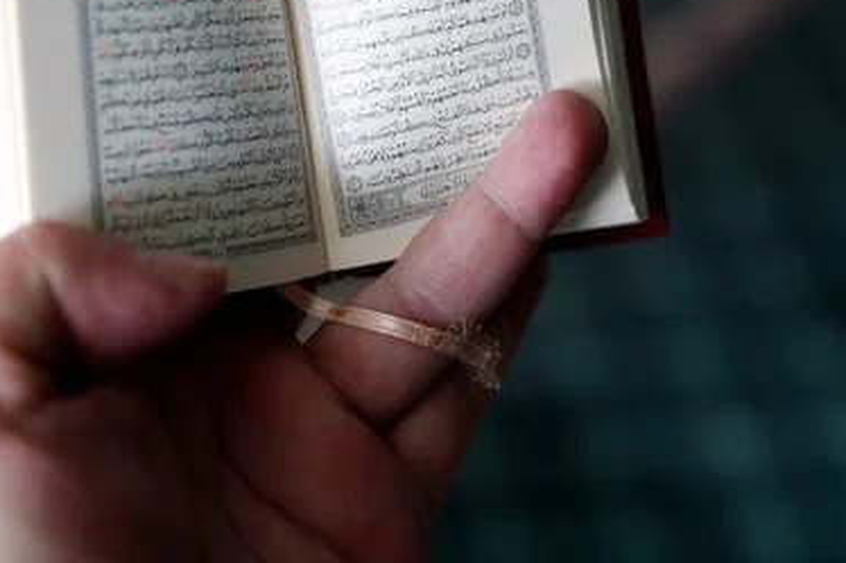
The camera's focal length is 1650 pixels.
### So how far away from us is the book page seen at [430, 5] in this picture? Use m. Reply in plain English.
The book page seen at [430, 5] appears at a camera distance of 0.272 m.

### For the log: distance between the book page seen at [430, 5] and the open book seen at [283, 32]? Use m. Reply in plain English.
As the crow flies, the book page seen at [430, 5] to the open book seen at [283, 32] is 0.025 m.

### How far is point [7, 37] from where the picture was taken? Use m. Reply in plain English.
Measured from the camera, point [7, 37] is 0.258 m away.

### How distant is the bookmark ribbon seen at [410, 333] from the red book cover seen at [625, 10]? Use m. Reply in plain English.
Straight-line distance, the red book cover seen at [625, 10] to the bookmark ribbon seen at [410, 333]: 0.068 m.

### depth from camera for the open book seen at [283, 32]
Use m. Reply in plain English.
Looking through the camera, the open book seen at [283, 32] is about 0.272 m away.

